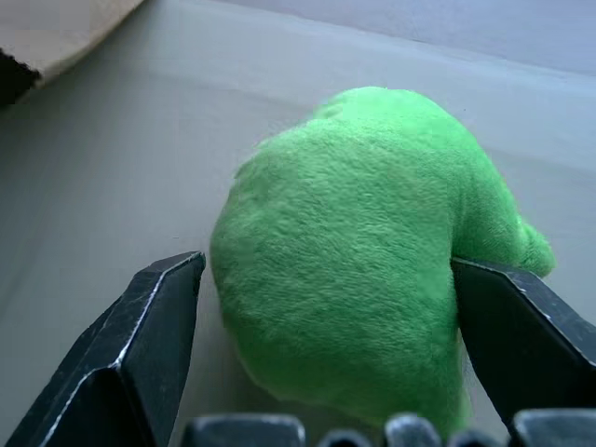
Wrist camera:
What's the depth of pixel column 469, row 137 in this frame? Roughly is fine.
11 cm.
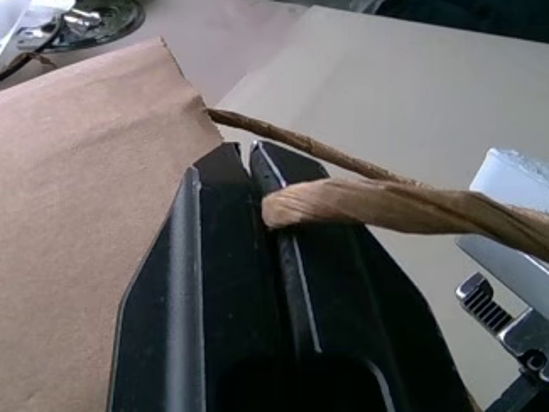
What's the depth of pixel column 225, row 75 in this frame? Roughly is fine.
54 cm.
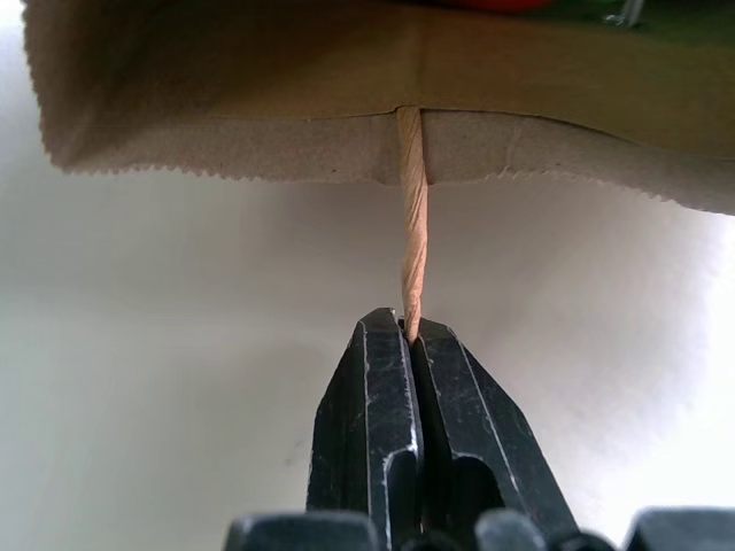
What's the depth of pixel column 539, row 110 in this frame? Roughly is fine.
10 cm.
